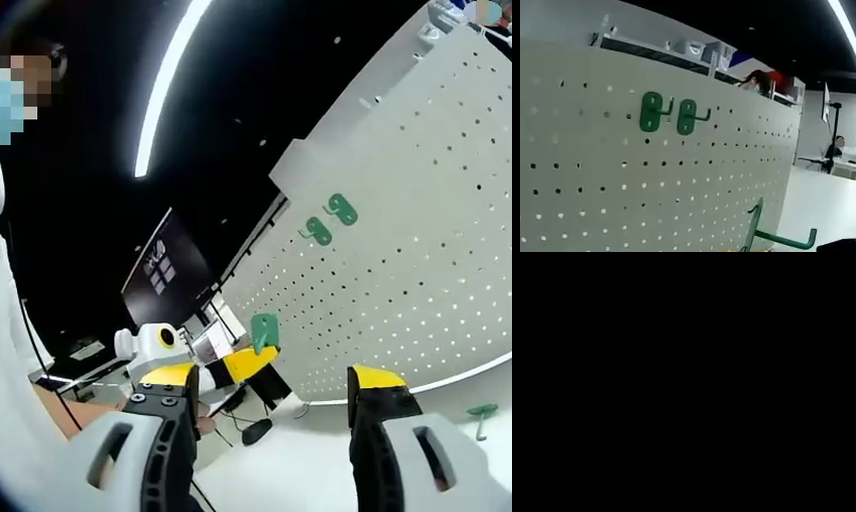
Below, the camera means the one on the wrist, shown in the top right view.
(1) What's the camera depth reading for the pegboard at x=563, y=189? Answer in a sentence.
Solution: The pegboard at x=563, y=189 has a depth from the camera of 0.19 metres.
(2) Say how far the pegboard at x=563, y=189 is from the spot at x=748, y=66. Answer in a sentence.
Solution: The spot at x=748, y=66 lies at a distance from the pegboard at x=563, y=189 of about 4.21 metres.
(3) State how much farther from the camera the spot at x=783, y=89 is than the spot at x=648, y=138. Answer in a sentence.
Solution: Relative to the spot at x=648, y=138, the spot at x=783, y=89 is further back by 4.01 metres.
(4) how far is it the spot at x=763, y=168 to the spot at x=690, y=57
Answer in a sentence.
Solution: A straight line from the spot at x=763, y=168 to the spot at x=690, y=57 would be 2.45 metres long.
(5) Determine whether the spot at x=748, y=66 or the spot at x=690, y=57 is closer to the camera. Answer in a sentence.
Solution: Between the spot at x=690, y=57 and the spot at x=748, y=66, the nearer to the camera turns out to be the spot at x=690, y=57.
